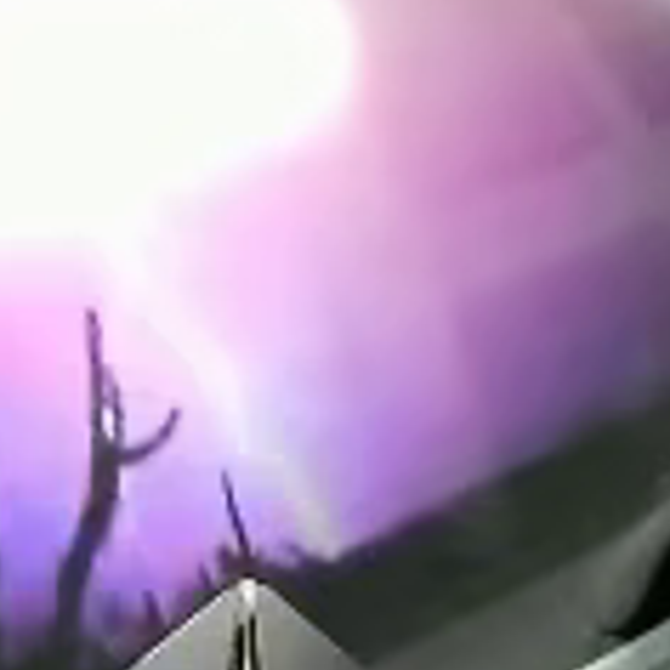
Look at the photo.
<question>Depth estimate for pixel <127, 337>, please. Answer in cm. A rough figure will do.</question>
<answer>44 cm</answer>
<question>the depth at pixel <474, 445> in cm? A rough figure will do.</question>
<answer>49 cm</answer>
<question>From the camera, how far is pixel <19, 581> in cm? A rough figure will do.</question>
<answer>42 cm</answer>
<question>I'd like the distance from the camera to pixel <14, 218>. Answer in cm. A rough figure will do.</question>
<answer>43 cm</answer>
